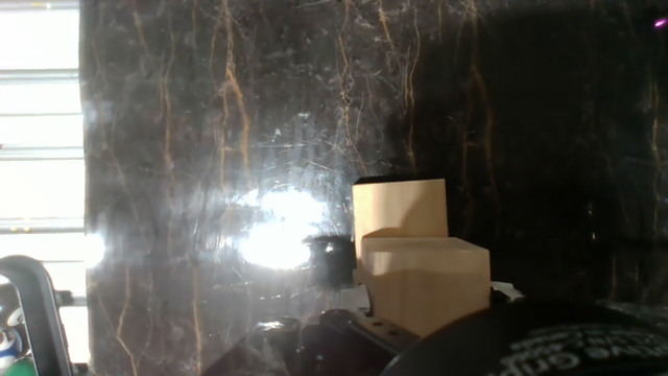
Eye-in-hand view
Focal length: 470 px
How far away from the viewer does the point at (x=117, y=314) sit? approximately 28.7 cm
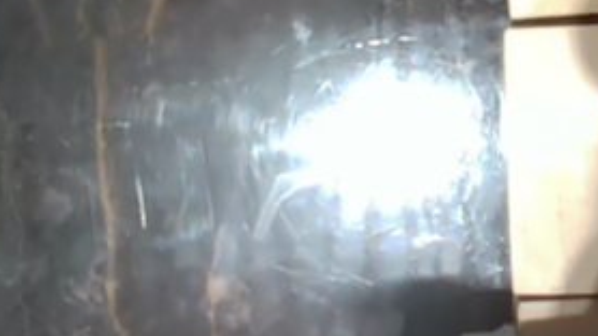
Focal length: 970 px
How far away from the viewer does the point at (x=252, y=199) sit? approximately 23.7 cm
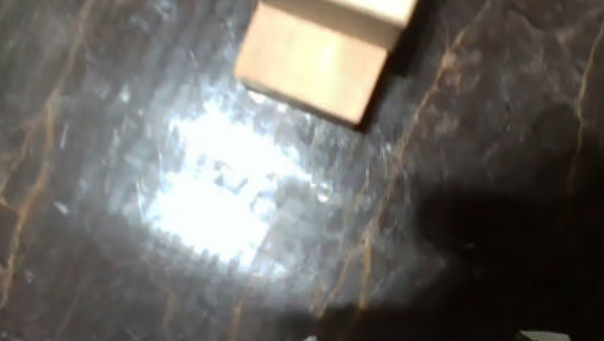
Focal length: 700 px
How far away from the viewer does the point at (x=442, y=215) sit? approximately 29.8 cm
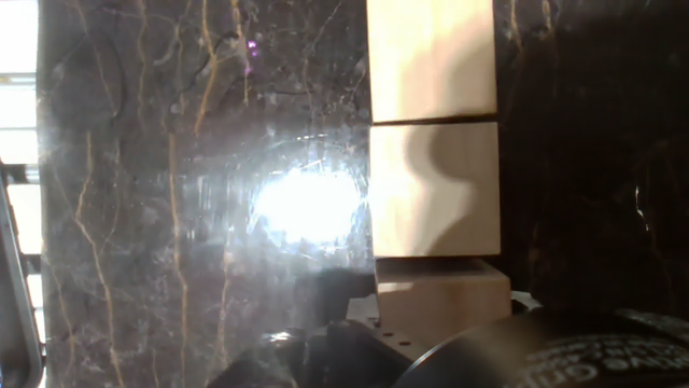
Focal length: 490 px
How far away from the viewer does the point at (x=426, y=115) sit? approximately 18.6 cm
